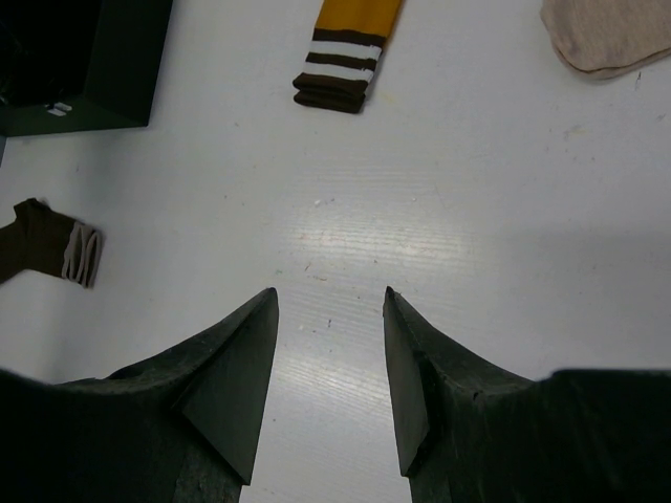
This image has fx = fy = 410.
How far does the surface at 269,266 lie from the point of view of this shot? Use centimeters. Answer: About 37.2 centimeters.
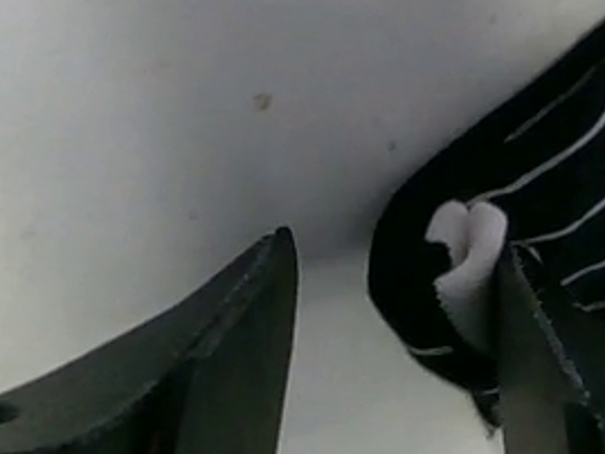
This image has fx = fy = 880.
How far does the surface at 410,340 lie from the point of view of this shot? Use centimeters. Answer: About 16.8 centimeters.
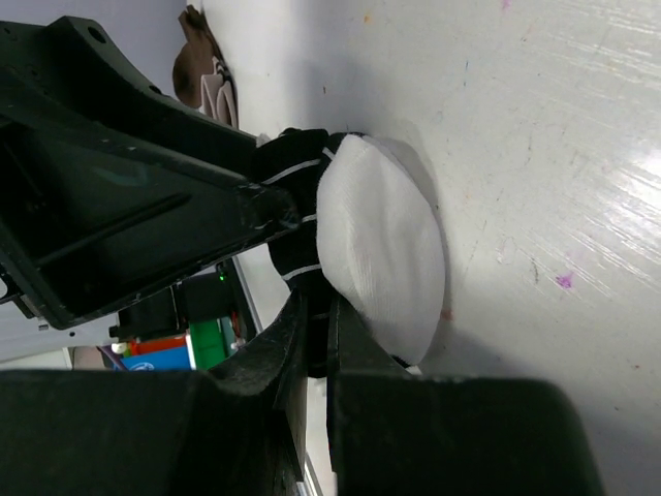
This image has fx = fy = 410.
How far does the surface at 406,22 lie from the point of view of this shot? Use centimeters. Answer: About 10.7 centimeters.
